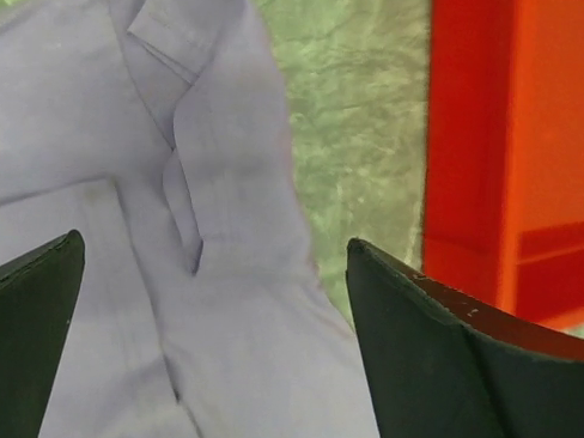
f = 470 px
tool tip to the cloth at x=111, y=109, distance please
12.4 centimetres
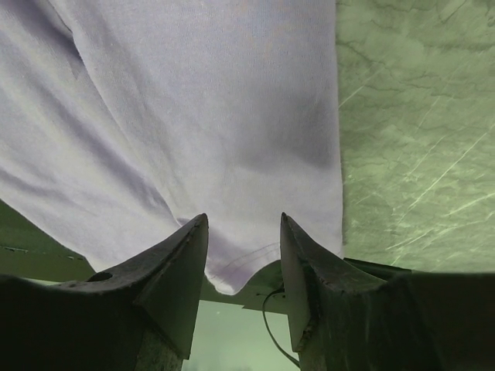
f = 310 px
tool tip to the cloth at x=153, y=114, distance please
7.2 centimetres
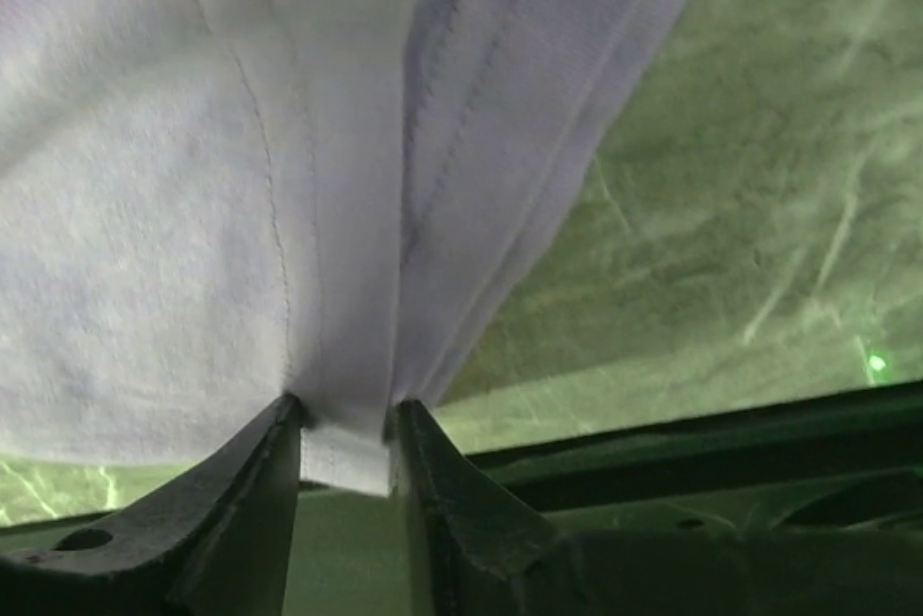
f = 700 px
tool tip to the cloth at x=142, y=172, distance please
6.9 centimetres
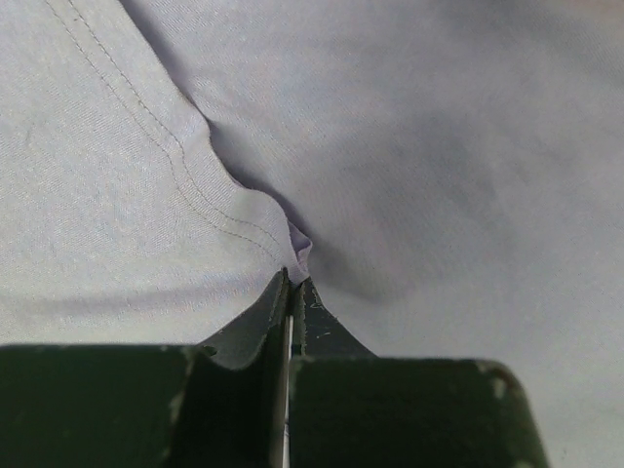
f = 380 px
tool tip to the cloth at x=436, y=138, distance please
7.6 centimetres
